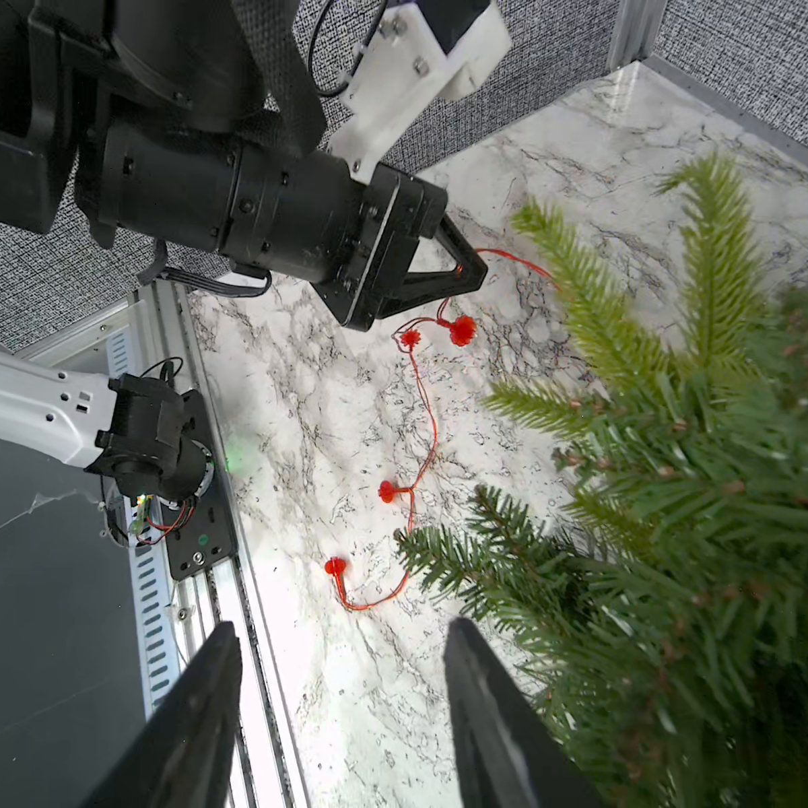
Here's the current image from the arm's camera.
Query: Looking down the gripper's axis, how far ahead of the tips is the tree at x=751, y=466? Round it.
Result: 0.04 meters
Query: What horizontal-and-vertical displacement aligns the gripper with the tree at x=751, y=466? Round it.
Result: Right by 0.11 meters, up by 0.02 meters
